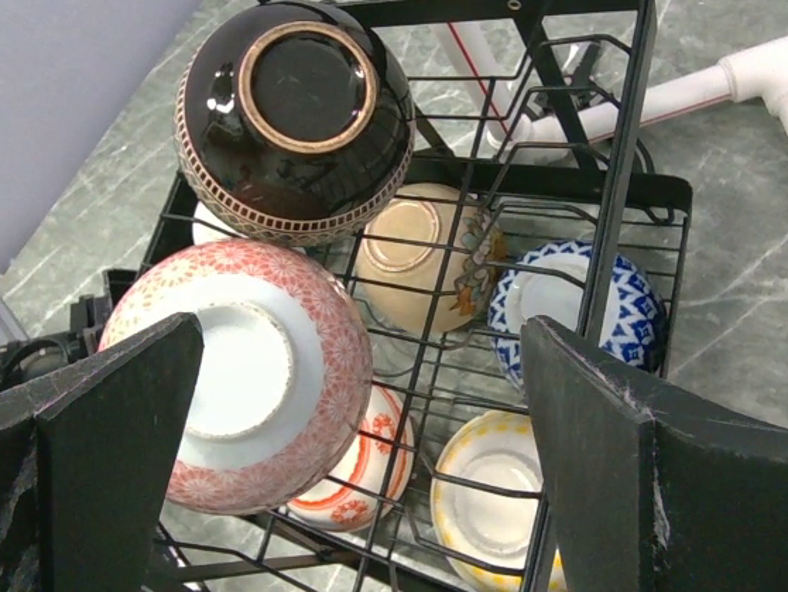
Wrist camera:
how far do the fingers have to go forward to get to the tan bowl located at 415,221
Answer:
8.2 inches
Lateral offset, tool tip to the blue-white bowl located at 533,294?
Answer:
right: 3.8 inches
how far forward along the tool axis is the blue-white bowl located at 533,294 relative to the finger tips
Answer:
5.6 inches
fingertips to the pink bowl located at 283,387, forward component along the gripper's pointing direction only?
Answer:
0.7 inches
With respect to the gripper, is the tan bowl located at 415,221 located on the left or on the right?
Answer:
right
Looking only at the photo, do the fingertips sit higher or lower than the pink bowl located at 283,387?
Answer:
higher
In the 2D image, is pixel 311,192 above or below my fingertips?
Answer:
above
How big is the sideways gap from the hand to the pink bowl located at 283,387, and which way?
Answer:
left: 1.1 inches
